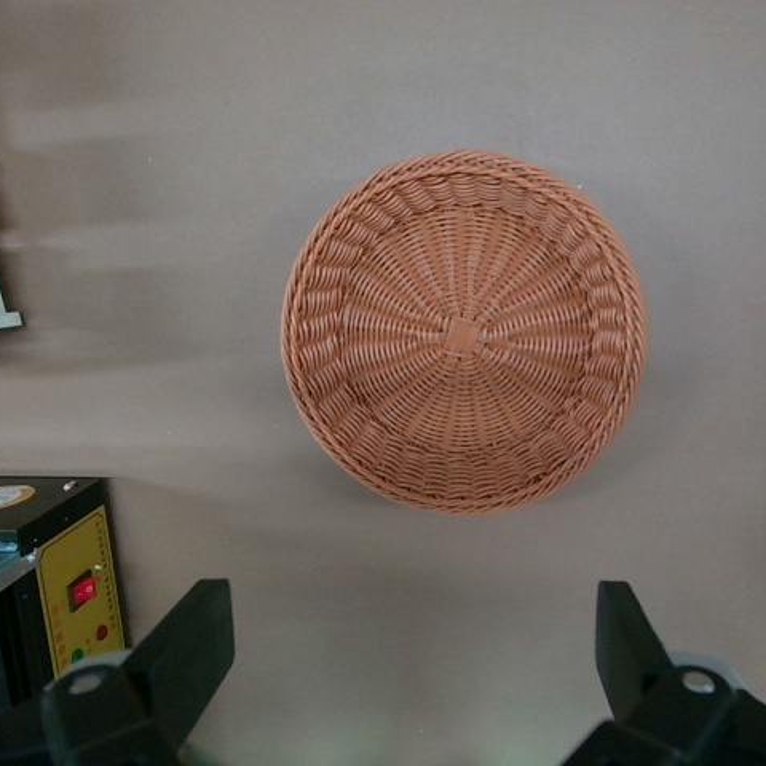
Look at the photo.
Let's figure out how wide the reddish-brown wicker basket is. (in millimetres) 288
So how far away from us is the reddish-brown wicker basket in this picture in millimetres? 538
